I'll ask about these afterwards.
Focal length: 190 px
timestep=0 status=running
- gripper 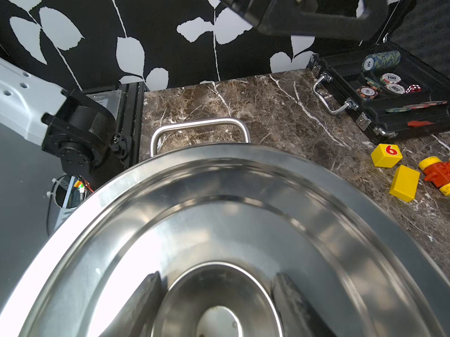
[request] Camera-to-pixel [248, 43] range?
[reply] 494 mm
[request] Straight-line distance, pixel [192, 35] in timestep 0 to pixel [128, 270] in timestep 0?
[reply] 499 mm
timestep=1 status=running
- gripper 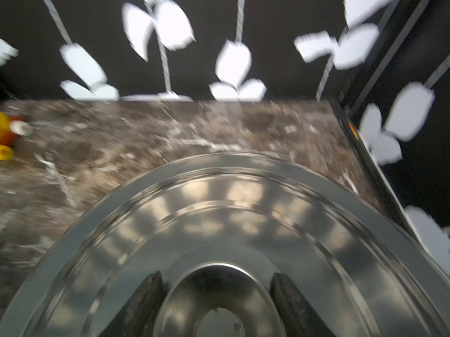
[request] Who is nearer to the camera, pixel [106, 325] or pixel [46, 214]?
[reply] pixel [106, 325]
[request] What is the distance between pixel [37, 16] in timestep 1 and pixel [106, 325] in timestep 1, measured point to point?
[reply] 510 mm
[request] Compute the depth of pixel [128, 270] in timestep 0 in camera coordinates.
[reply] 103 mm
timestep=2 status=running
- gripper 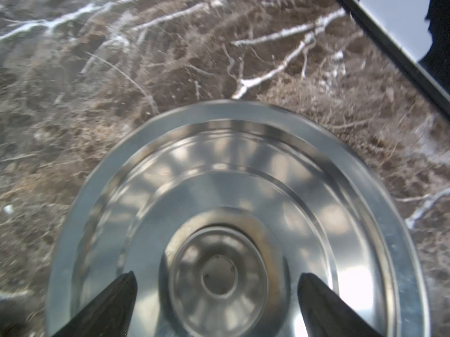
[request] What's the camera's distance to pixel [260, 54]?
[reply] 188 mm
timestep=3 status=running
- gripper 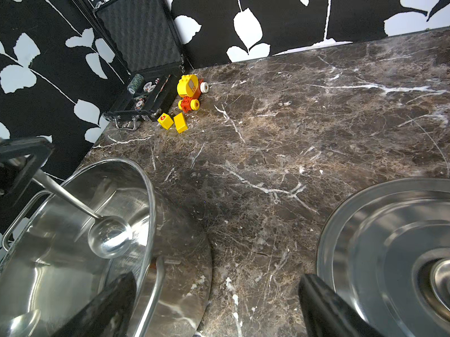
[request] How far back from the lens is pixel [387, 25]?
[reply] 417 mm
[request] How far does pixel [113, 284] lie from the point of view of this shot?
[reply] 78 mm
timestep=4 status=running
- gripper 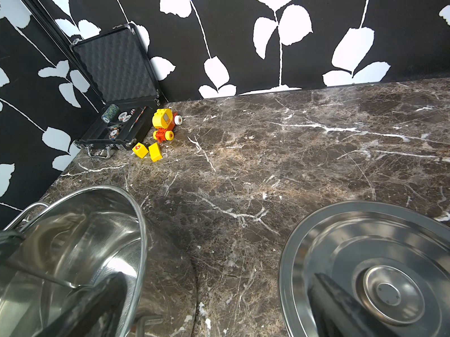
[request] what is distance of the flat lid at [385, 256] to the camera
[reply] 268 mm
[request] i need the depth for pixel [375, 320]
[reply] 63 mm
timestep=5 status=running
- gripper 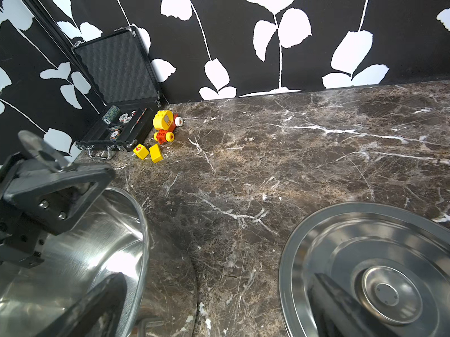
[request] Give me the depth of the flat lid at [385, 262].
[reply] 265 mm
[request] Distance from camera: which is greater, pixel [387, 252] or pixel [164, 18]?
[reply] pixel [164, 18]
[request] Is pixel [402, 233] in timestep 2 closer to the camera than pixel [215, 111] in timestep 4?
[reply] yes
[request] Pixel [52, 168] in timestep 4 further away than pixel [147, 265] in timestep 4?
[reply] yes
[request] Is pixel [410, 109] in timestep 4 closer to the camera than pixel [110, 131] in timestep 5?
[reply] yes
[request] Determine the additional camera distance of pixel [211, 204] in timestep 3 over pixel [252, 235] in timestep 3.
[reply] 55 mm
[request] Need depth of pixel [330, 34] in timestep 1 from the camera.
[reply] 396 mm
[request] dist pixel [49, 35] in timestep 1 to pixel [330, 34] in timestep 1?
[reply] 561 mm
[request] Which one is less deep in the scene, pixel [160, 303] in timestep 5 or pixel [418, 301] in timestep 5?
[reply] pixel [160, 303] in timestep 5
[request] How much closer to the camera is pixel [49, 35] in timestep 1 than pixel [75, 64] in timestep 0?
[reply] 84 mm
